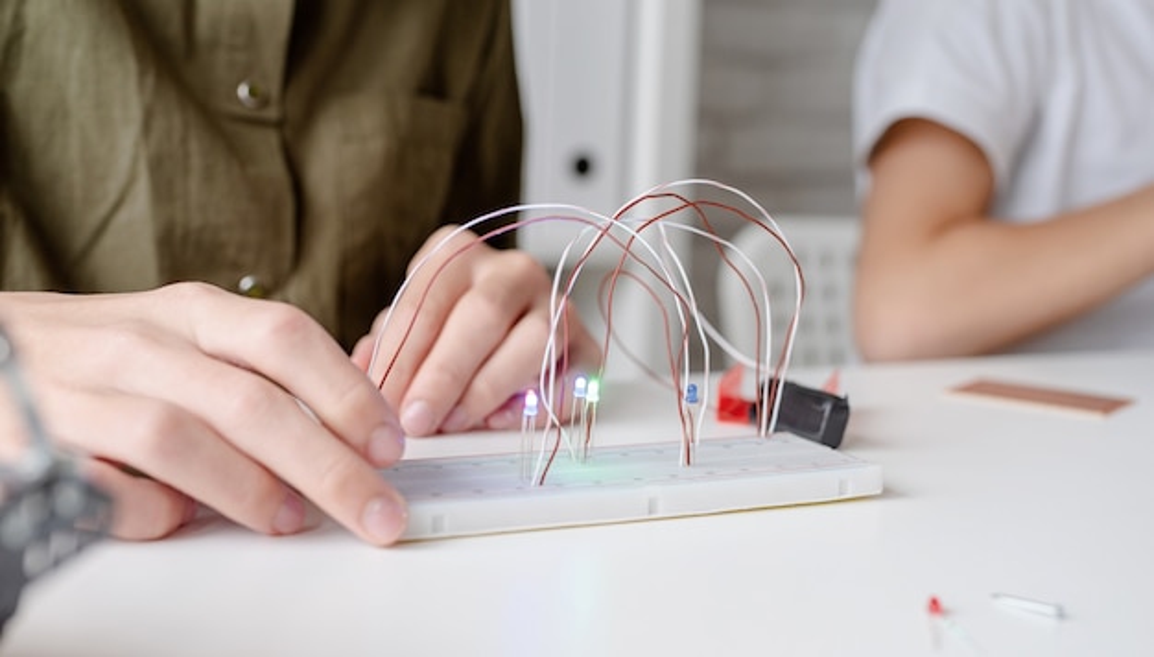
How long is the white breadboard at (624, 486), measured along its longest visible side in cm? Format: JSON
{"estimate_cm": 15.0}
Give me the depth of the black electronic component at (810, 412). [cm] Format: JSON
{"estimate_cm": 61.7}
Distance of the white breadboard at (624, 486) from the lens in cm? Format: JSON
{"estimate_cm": 53.0}
